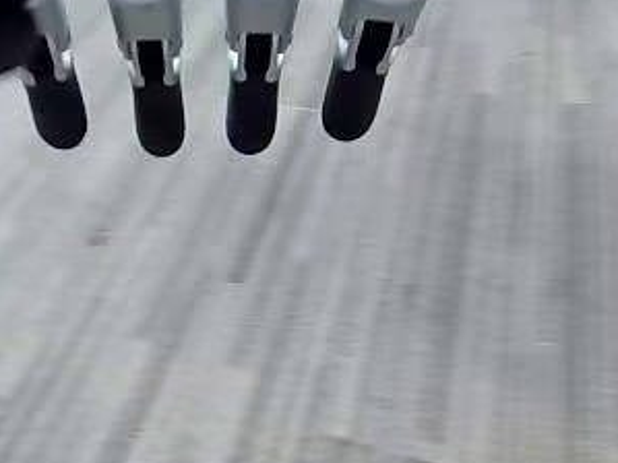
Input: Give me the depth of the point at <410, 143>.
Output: 37.0 inches
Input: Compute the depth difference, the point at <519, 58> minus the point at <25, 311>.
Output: 15.9 inches
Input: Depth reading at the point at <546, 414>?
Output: 25.0 inches
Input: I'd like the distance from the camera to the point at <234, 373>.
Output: 25.7 inches
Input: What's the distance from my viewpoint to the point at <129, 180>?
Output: 34.4 inches
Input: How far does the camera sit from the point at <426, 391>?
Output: 25.5 inches
